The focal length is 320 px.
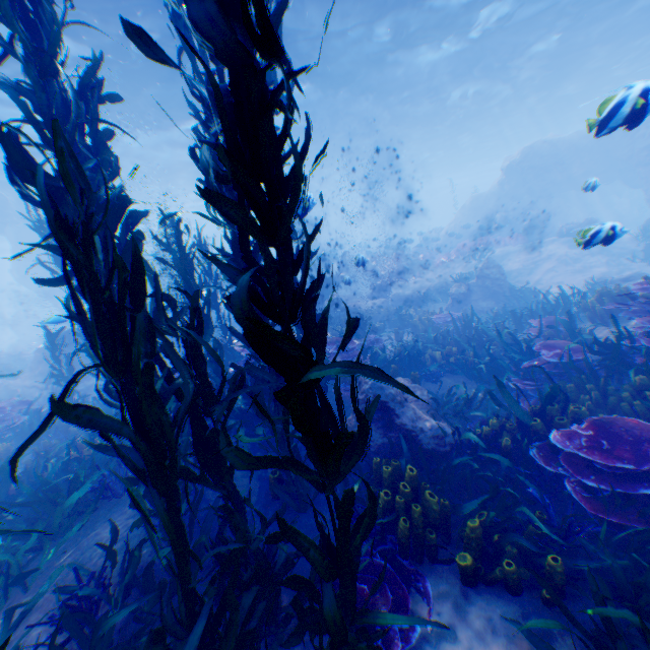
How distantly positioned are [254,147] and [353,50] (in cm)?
1842

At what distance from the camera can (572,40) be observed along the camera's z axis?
1816 centimetres

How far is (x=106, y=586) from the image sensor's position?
321 cm

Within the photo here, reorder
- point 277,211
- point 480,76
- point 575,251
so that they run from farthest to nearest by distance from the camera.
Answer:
point 480,76, point 575,251, point 277,211

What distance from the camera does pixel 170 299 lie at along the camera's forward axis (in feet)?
8.39

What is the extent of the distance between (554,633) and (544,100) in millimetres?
35991

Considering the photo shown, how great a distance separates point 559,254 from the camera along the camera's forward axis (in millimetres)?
16922

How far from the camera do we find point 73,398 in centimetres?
886

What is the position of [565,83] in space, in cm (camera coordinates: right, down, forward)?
(1791, -1799, 2423)

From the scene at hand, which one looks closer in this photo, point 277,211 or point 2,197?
point 277,211

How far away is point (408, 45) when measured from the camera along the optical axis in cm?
1587

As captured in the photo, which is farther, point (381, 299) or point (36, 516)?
point (381, 299)

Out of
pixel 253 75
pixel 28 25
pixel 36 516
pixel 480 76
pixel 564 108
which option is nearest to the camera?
pixel 253 75

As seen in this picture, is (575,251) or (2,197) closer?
(575,251)

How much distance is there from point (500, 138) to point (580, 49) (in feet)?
60.9

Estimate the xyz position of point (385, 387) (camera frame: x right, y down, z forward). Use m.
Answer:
(1.01, 1.05, 5.44)

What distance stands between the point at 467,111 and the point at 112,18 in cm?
2507

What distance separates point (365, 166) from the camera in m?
38.1

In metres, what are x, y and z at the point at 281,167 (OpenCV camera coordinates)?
(-0.24, -0.87, 1.78)

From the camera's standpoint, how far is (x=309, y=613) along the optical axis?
2.53m

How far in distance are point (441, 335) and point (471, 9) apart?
14.9m

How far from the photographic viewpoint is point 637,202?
92.6 feet

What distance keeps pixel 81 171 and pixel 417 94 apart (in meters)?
25.5
